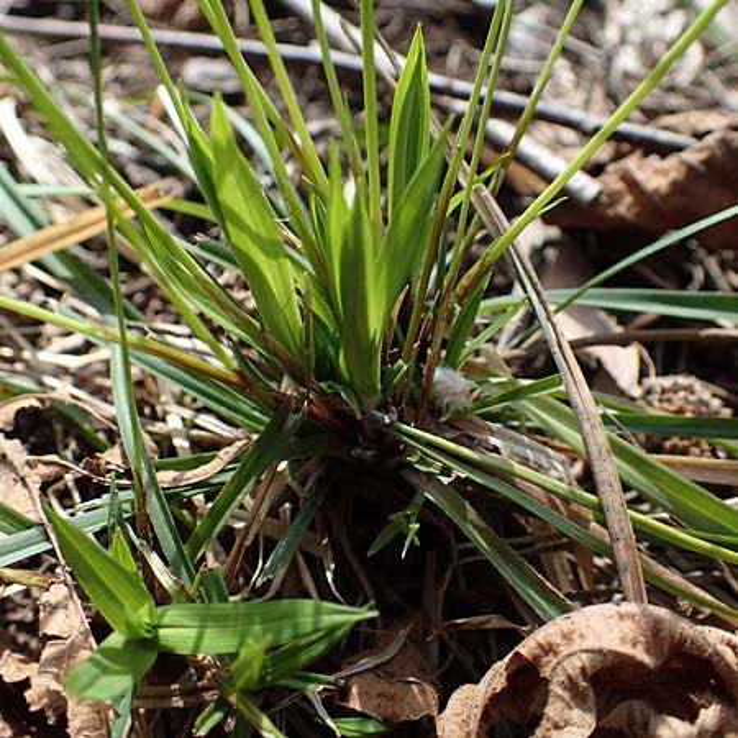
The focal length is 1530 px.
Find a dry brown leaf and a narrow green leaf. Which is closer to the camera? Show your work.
Dry brown leaf: at (591, 318), depth: about 33.2 cm
Narrow green leaf: at (256, 238), depth: about 22.9 cm
Depths: 22.9 < 33.2
Answer: narrow green leaf
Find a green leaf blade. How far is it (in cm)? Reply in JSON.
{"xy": [107, 581], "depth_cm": 22.2}
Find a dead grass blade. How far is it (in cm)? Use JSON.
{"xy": [578, 407], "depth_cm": 25.0}
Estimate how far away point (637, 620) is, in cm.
22.4
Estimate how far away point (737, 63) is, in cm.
39.6
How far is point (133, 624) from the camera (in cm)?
22.3
